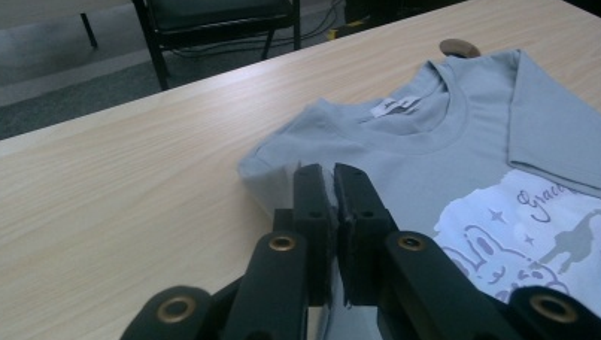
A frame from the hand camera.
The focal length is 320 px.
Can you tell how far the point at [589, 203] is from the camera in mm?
259 millimeters

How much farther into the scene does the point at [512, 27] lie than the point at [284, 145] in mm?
169 millimeters

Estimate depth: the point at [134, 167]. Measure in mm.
255 millimeters

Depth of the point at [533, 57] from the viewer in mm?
390 millimeters

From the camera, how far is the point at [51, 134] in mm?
268 millimeters

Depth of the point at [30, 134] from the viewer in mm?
267 millimeters

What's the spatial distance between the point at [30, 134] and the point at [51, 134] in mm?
17 millimeters

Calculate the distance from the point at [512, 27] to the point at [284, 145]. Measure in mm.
379 millimeters

